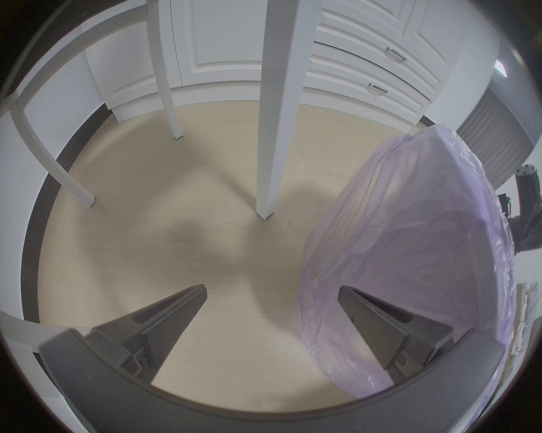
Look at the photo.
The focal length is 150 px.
Estimate the distance from the camera to the point at (194, 306).
Answer:
About 7.7 cm from the camera.
How far off is the point at (301, 333) from the point at (374, 99)?
Answer:
approx 88.7 cm
depth from camera for the point at (225, 143)
Answer:
The camera is 36.5 cm from the point at (225, 143).
Give the depth of the point at (301, 333) relative to the camera.
Answer:
Roughly 19.6 cm.
depth check: the point at (374, 99) vs the point at (247, 342), which is farther
Answer:
The point at (374, 99) is deeper.
Quick one: depth of the point at (196, 304)?
Answer:
Close to 7.9 cm.
what is distance of the point at (322, 178) to the camera
Answer:
Roughly 34.3 cm from the viewpoint.
